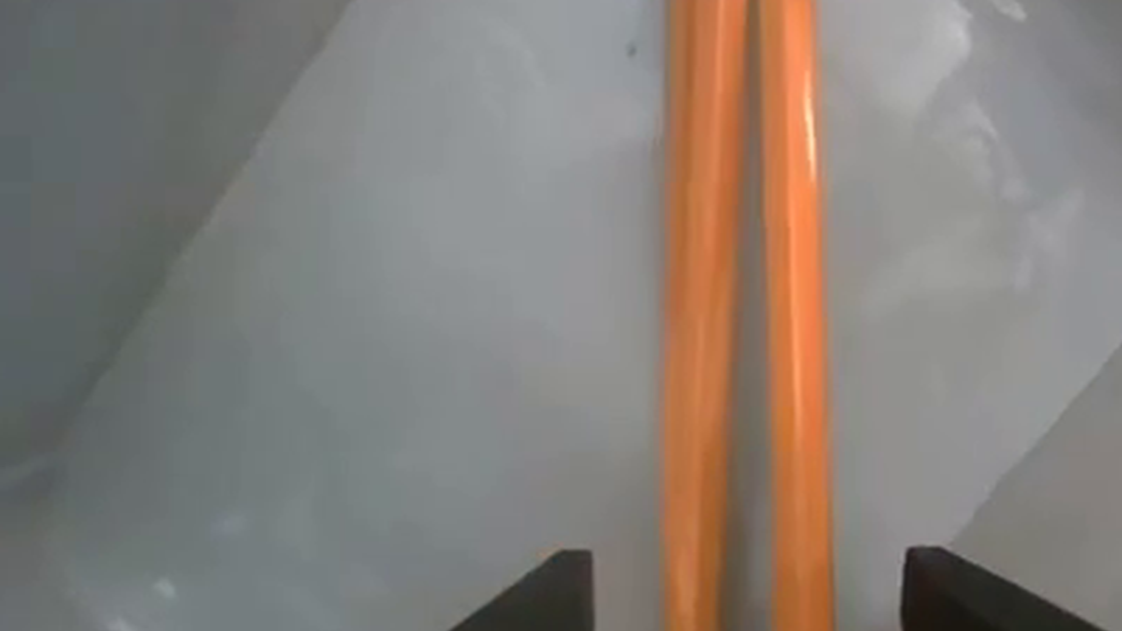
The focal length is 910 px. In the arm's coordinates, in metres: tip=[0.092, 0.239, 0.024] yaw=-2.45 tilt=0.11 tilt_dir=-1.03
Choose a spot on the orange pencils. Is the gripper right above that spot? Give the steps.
Orange pencils: pixel (705, 335)
Spot straight below the gripper: (727, 486)
Error right in the picture: about -0.004 m
Error up in the picture: about 0.023 m
Picture right, in the arm's axes = (cos(yaw), sin(yaw)) = (cos(-2.45), sin(-2.45)) = (-0.770, -0.638)
Picture up, in the arm's axes = (-sin(yaw), cos(yaw)) = (0.638, -0.770)
Move = error right * picture right + error up * picture up = -0.004 * (-0.770, -0.638) + 0.023 * (0.638, -0.770) = (0.018, -0.015) m
New position = tip + move = (0.092, 0.239) + (0.018, -0.015) = (0.110, 0.224) m
Distance to move = sqrt(0.018^2 + (-0.015)^2) = 0.023 m
Lined up (within 0.02 m)? 0.023 >= 0.02, so no
